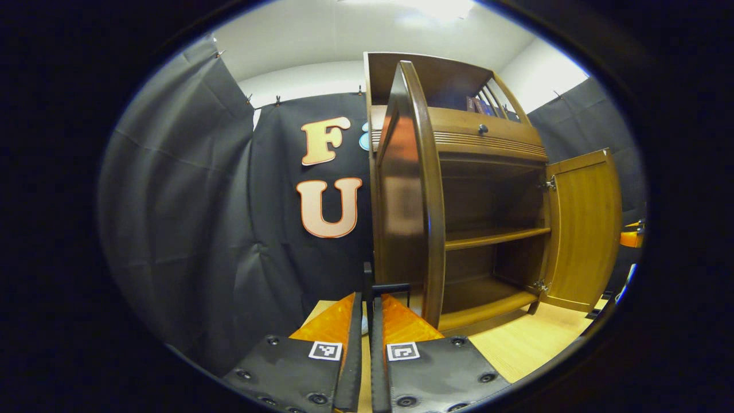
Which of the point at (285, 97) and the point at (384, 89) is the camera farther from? The point at (285, 97).
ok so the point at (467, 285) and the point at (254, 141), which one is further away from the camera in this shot The point at (254, 141).
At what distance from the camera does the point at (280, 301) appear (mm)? Approximately 816 mm.
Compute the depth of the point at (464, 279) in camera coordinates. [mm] Approximately 713 mm.
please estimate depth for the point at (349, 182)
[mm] Approximately 855 mm.
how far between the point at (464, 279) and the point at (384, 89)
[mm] Approximately 1094 mm.
